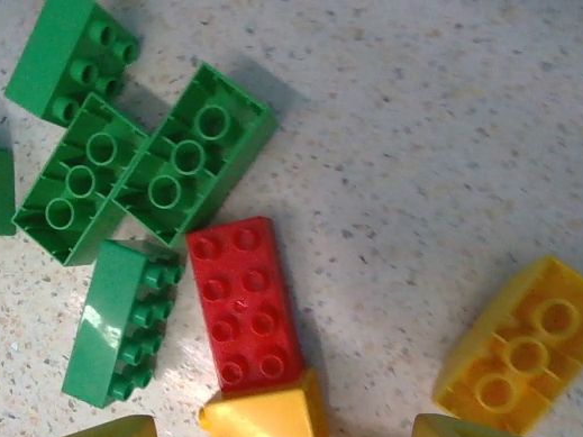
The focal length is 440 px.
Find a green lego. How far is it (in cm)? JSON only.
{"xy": [129, 303], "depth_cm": 16.5}
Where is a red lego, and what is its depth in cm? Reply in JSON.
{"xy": [234, 255], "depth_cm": 16.9}
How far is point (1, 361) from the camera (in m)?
0.21
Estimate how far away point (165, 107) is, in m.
0.19
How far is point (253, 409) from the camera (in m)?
0.16
